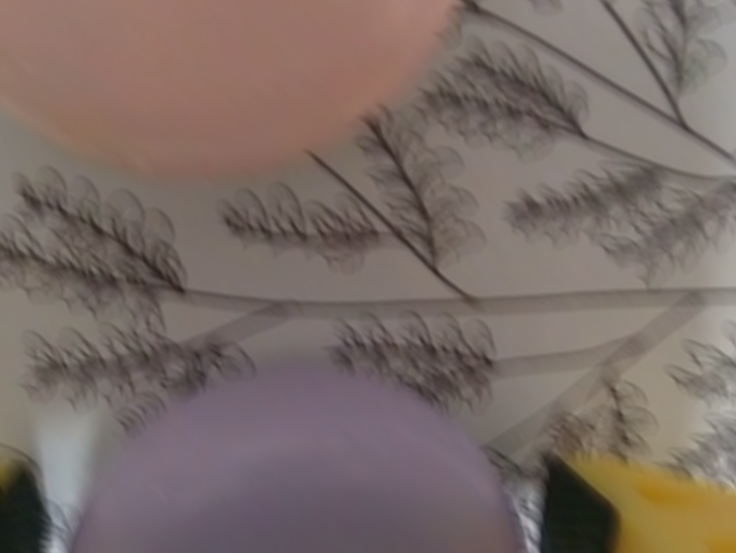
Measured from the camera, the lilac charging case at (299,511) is 77 millimeters away.
